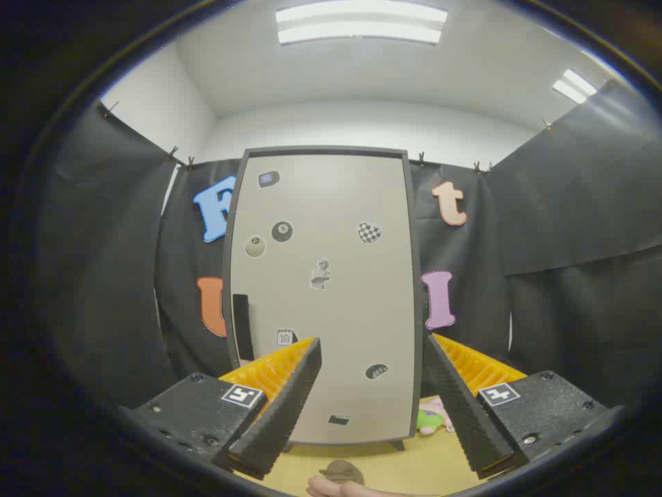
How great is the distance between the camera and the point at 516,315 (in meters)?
0.669

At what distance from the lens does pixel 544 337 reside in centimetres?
47.1

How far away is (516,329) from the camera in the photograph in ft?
2.119

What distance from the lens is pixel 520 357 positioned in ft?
1.881

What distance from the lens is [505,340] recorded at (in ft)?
2.303

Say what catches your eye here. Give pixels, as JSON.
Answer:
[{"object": "dark vertical handle", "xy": [242, 325]}]

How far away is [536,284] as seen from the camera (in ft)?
1.850

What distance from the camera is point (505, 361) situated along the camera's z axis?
2.193 ft

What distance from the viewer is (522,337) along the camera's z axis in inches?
23.71
